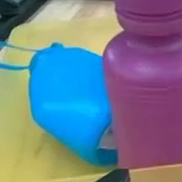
By what amount is the surface at [40, 12] deeper than the surface at [125, 152]? Answer in meters. Just the number.
0.400
How far away does the surface at [149, 78] sit from the point where this was shot? Answer in meters. Just the number.
0.235
Looking at this photo, what's the depth of the surface at [135, 27]? Answer in meters. Just the number.
0.228
The surface at [22, 126] vs the surface at [111, 86]: is the first one nearer the camera?
nope
